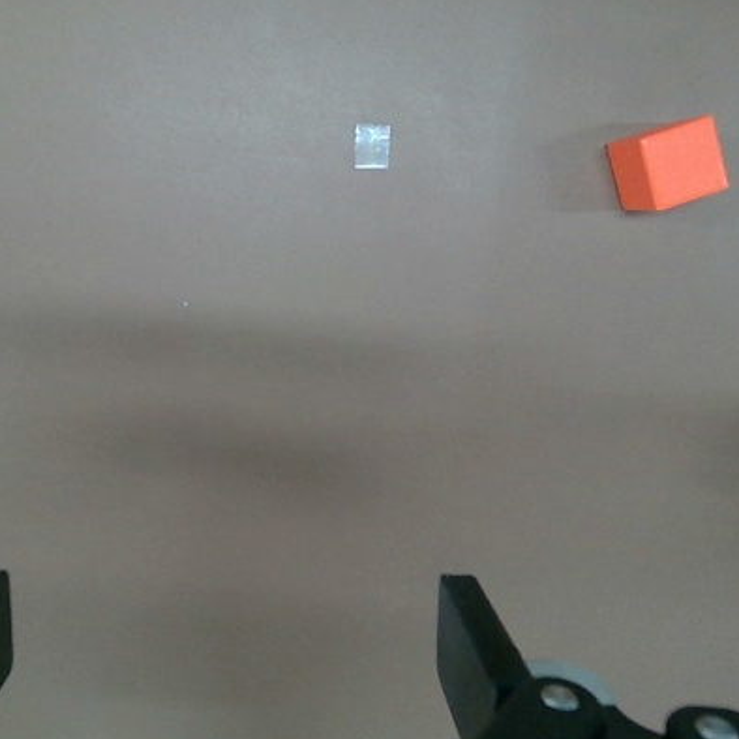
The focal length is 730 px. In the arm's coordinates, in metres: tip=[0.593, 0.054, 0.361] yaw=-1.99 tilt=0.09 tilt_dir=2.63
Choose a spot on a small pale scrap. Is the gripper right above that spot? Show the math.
Small pale scrap: at (372, 139)
Spot straight below the gripper: (261, 311)
Gap right in the image ~ 0.080 m
Gap up in the image ~ 0.120 m
Image right, in the arm's axes = (cos(yaw), sin(yaw)) = (cos(-1.99), sin(-1.99)) = (-0.407, -0.913)
Image up, in the arm's axes = (-sin(yaw), cos(yaw)) = (0.913, -0.407)
Move = gap right * image right + gap up * image up = 0.080 * (-0.407, -0.913) + 0.120 * (0.913, -0.407) = (0.077, -0.122) m
New position = tip + move = (0.593, 0.054) + (0.077, -0.122) = (0.670, -0.068) m
Length of the move = sqrt(0.077**2 + (-0.122)**2) = 0.144 m
Lined up (within 0.02 m)? 0.144 >= 0.02, so no
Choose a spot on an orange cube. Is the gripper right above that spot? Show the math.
Orange cube: at (668, 165)
Spot straight below the gripper: (261, 311)
Gap right in the image ~ 0.264 m
Gap up in the image ~ 0.097 m
Image right, in the arm's axes = (cos(yaw), sin(yaw)) = (cos(-1.99), sin(-1.99)) = (-0.407, -0.913)
Image up, in the arm's axes = (-sin(yaw), cos(yaw)) = (0.913, -0.407)
Move = gap right * image right + gap up * image up = 0.264 * (-0.407, -0.913) + 0.097 * (0.913, -0.407) = (-0.019, -0.281) m
New position = tip + move = (0.593, 0.054) + (-0.019, -0.281) = (0.574, -0.227) m
Length of the move = sqrt((-0.019)**2 + (-0.281)**2) = 0.282 m
Lined up (within 0.02 m)? 0.282 >= 0.02, so no
